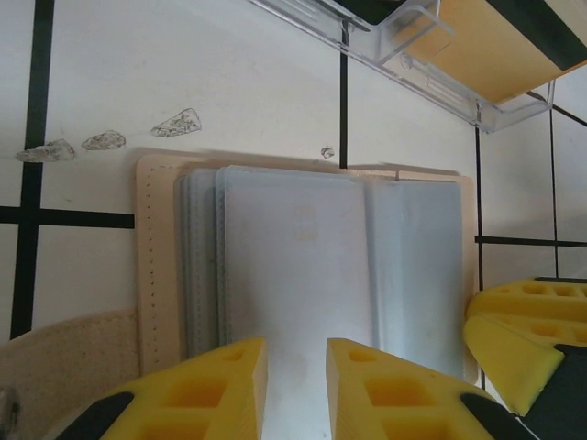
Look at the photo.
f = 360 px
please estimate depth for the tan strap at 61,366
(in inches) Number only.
3.4

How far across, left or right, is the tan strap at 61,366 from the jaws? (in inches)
2.3 left

